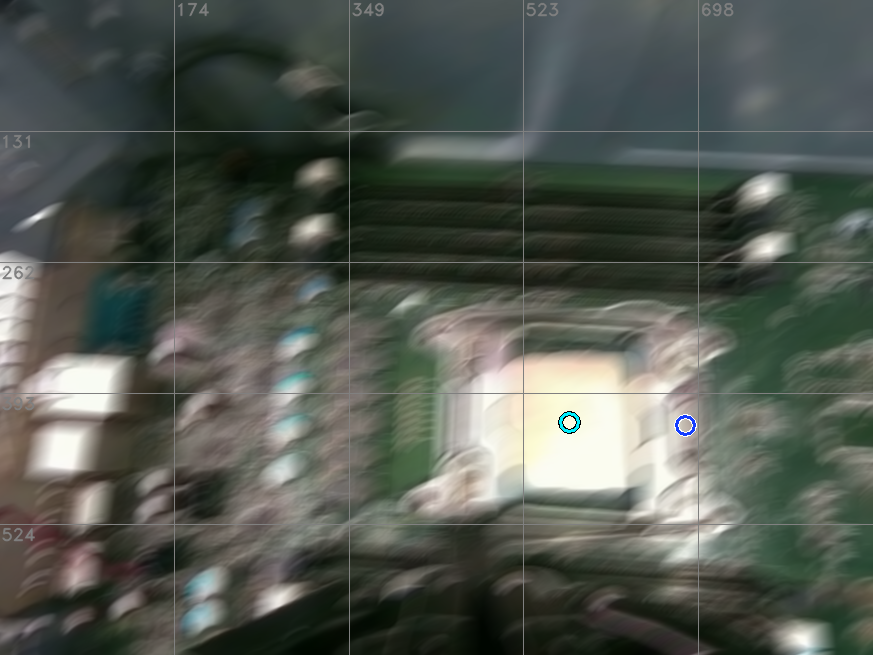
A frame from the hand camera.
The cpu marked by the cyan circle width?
3.9 cm.
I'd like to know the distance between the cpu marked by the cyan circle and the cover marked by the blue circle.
3.7 cm.
